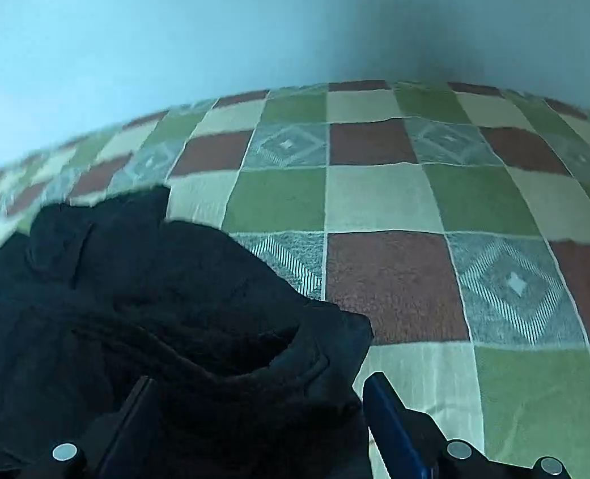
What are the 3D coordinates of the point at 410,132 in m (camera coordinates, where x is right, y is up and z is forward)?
(0.141, 0.134, 0.398)

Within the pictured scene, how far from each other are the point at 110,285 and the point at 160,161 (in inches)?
10.10

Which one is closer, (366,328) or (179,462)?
(179,462)

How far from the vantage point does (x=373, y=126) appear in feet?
1.38

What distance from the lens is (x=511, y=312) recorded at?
20.4 centimetres

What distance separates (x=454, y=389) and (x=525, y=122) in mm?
423

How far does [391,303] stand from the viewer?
0.23m

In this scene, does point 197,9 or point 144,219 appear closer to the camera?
point 144,219

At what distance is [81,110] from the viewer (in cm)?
67.9

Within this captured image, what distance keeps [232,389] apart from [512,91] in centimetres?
63.6

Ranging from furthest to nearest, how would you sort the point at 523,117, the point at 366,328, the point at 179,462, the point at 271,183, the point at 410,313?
1. the point at 523,117
2. the point at 271,183
3. the point at 410,313
4. the point at 366,328
5. the point at 179,462

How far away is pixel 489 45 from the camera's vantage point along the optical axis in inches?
18.74

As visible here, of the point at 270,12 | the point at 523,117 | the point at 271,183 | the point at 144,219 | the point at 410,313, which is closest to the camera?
the point at 410,313

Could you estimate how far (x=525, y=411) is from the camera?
15.2cm

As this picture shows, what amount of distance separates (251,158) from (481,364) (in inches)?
12.87

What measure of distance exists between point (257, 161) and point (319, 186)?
0.10m

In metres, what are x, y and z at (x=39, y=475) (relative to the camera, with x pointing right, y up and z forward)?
(-0.055, -0.049, 0.047)

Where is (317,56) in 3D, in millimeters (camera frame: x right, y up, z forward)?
(46, 329, 561)

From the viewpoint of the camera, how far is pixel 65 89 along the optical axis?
642 millimetres

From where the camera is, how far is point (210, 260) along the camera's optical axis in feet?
0.82

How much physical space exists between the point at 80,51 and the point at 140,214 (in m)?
0.58

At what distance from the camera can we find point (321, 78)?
1.914ft

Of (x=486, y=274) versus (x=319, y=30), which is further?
(x=319, y=30)
